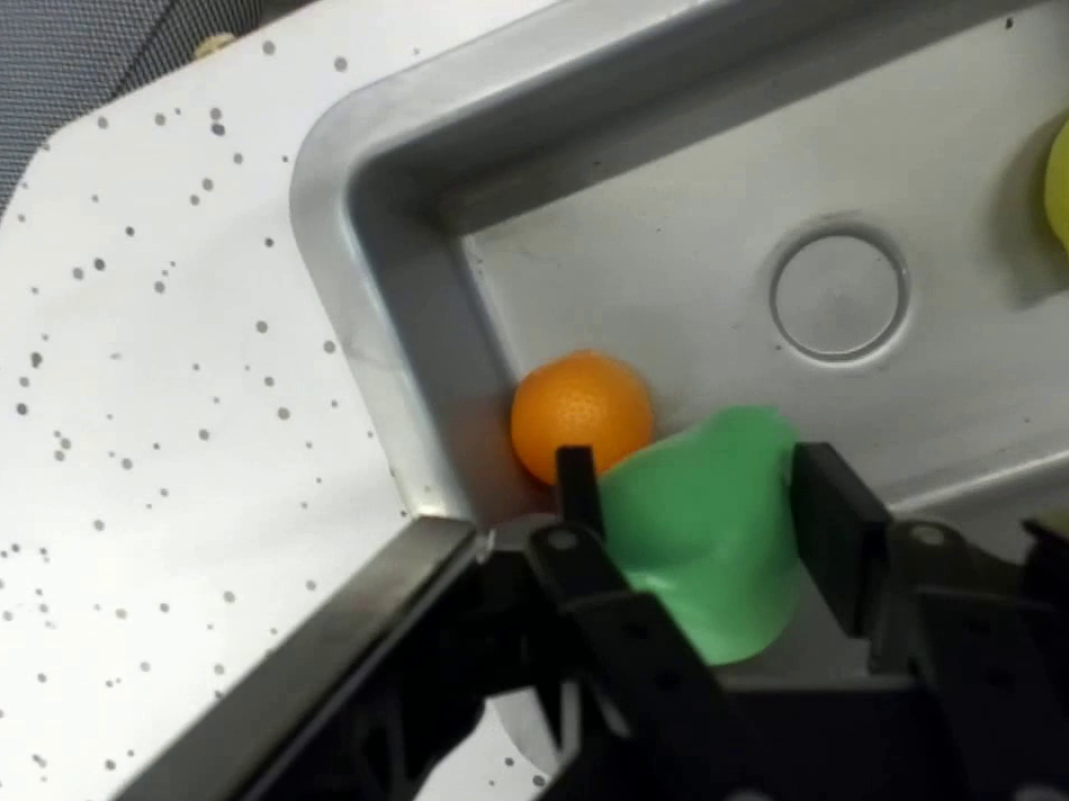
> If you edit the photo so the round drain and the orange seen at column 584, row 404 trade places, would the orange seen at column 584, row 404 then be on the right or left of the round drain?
right
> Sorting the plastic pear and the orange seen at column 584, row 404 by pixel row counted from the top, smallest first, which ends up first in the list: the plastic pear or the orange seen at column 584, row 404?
the orange
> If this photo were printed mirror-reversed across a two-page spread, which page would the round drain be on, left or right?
left
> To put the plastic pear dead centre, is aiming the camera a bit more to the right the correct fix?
yes
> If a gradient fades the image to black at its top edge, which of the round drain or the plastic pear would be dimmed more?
the round drain
